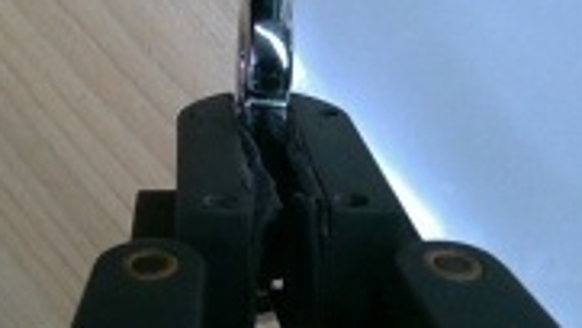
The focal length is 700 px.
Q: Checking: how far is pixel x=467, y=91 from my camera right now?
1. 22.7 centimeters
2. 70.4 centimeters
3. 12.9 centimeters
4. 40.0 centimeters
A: 1
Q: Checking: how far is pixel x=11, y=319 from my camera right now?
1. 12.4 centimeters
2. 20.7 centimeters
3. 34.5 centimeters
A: 2
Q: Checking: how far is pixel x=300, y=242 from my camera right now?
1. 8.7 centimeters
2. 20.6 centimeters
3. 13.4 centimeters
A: 1
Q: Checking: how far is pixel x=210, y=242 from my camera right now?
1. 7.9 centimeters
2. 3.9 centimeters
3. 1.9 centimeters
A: 1
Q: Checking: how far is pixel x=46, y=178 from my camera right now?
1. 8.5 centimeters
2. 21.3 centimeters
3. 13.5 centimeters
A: 2
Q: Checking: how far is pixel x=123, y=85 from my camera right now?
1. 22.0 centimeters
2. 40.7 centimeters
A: 1
